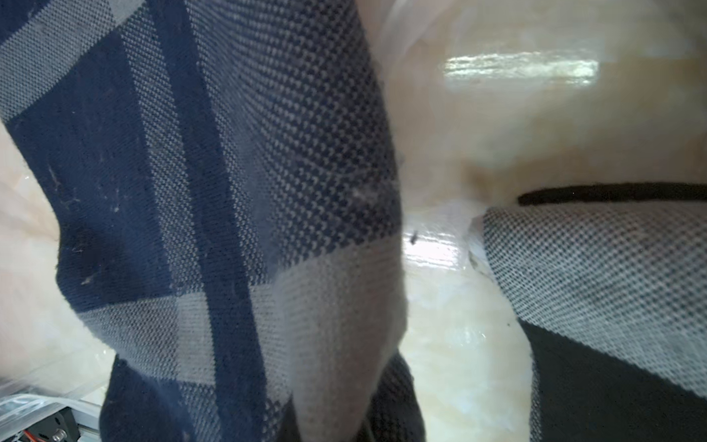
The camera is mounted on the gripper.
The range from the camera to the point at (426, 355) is 22.8 centimetres.
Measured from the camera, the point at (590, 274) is 12.4 centimetres away.
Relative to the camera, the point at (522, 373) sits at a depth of 22.0 centimetres.
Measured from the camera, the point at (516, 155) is 17.0 centimetres away.
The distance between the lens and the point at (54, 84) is 13.4 centimetres.
